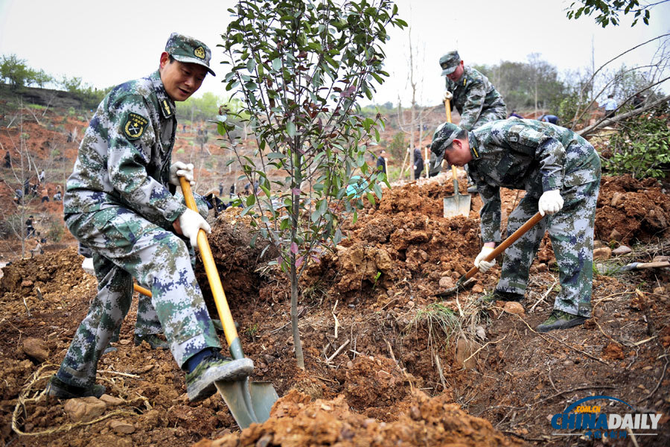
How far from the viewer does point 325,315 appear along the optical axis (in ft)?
11.5

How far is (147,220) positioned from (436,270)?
2.77m

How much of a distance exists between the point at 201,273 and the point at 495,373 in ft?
8.95

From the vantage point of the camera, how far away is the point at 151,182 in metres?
2.13

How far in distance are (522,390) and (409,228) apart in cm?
231

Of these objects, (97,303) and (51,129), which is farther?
(51,129)

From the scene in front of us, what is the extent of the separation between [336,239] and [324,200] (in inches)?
10.1

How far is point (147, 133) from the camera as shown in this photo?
2227 millimetres

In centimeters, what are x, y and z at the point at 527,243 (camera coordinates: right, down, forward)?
(157, 17, 336)

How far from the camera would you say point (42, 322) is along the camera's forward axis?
3.93 meters

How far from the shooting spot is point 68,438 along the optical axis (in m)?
2.02

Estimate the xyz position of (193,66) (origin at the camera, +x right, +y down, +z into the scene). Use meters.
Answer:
(-0.83, -0.92, 2.42)

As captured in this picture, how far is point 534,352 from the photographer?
8.93 ft

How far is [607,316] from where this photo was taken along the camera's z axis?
9.18ft

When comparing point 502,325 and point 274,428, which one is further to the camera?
point 502,325

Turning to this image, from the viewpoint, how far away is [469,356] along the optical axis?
2971mm

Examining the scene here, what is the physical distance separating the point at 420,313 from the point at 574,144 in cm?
170

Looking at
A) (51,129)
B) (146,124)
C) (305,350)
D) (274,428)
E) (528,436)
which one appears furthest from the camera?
(51,129)

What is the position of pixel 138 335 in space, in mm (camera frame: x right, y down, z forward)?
(-1647, 941, 3453)

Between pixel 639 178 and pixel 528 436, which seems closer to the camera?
pixel 528 436

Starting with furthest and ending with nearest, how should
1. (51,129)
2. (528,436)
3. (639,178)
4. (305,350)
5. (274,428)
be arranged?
(51,129) → (639,178) → (305,350) → (528,436) → (274,428)

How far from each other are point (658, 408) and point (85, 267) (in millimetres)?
3502

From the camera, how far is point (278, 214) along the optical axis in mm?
2410
